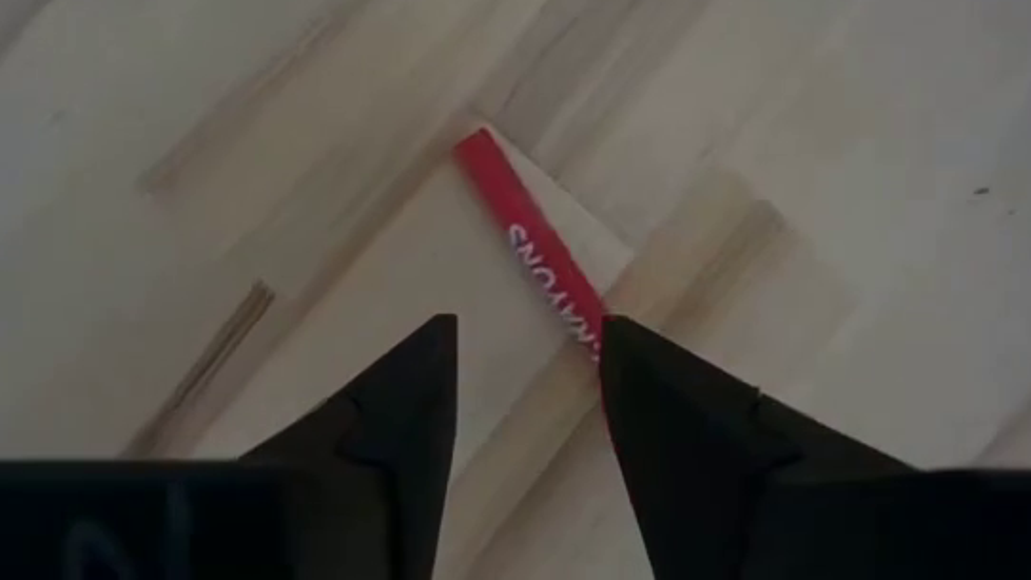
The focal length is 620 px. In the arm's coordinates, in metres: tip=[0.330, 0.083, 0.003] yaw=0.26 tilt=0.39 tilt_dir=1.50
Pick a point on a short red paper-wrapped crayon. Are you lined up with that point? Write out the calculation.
Short red paper-wrapped crayon: pixel (533, 251)
Where the gripper would land: (525, 340)
Offset right in the image ≈ 0.001 m
Offset up in the image ≈ 0.017 m
Image right, in the arm's axes = (cos(yaw), sin(yaw)) = (cos(0.26), sin(0.26)) = (0.966, 0.257)
Image up, in the arm's axes = (-sin(yaw), cos(yaw)) = (-0.257, 0.966)
Move = offset right × image right + offset up × image up = 0.001 × (0.966, 0.257) + 0.017 × (-0.257, 0.966) = (-0.003, 0.017) m
New position = tip + move = (0.330, 0.083) + (-0.003, 0.017) = (0.327, 0.100) m
Length of the move = √((-0.003)² + 0.017²) = 0.017 m
Lined up (within 0.02 m)? 0.017 < 0.02, so yes
